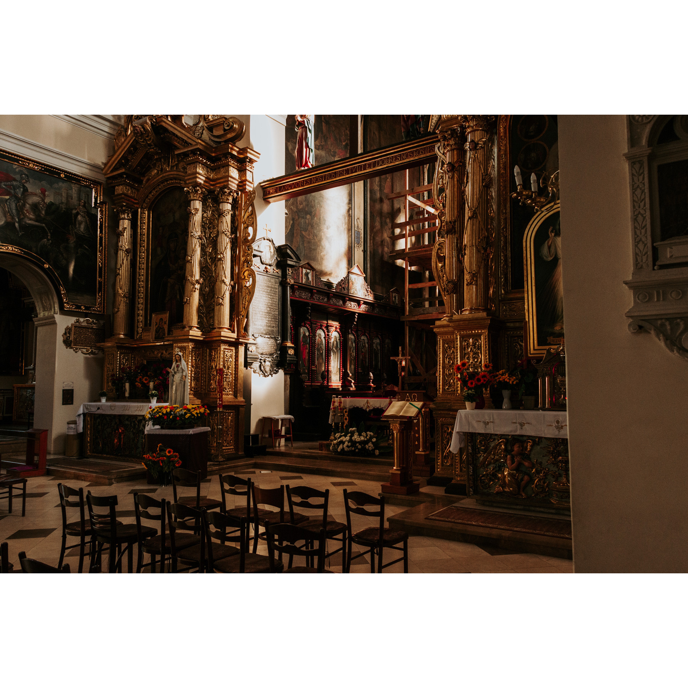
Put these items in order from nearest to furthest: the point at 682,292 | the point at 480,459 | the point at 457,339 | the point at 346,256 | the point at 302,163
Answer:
the point at 682,292 < the point at 480,459 < the point at 457,339 < the point at 302,163 < the point at 346,256

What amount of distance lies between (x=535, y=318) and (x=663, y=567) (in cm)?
451

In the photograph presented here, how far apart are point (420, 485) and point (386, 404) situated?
301 centimetres

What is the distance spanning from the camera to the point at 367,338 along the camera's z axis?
16.6 meters

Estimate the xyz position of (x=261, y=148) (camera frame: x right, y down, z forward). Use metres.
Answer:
(-1.81, -4.31, 12.04)

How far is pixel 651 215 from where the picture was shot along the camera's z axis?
10.2 feet

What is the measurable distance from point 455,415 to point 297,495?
4.11 metres

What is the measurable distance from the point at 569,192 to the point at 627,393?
4.07ft

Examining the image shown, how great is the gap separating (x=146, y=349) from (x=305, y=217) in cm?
576

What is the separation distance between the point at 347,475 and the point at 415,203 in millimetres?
12138

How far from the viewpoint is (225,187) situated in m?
11.0

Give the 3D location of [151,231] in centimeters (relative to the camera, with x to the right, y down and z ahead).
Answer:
(-422, -246, 1196)

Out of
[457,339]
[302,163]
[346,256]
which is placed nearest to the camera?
[457,339]

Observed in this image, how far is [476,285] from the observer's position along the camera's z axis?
25.1ft

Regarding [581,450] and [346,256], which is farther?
[346,256]

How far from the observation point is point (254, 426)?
37.8ft

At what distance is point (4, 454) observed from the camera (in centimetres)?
1084

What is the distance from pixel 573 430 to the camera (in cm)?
321

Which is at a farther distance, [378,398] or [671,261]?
[378,398]

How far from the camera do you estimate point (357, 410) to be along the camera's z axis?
11.3 meters

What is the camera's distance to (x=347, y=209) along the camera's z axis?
16594 mm

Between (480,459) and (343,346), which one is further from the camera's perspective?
(343,346)

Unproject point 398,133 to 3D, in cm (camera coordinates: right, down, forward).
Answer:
(199, -768, 1989)
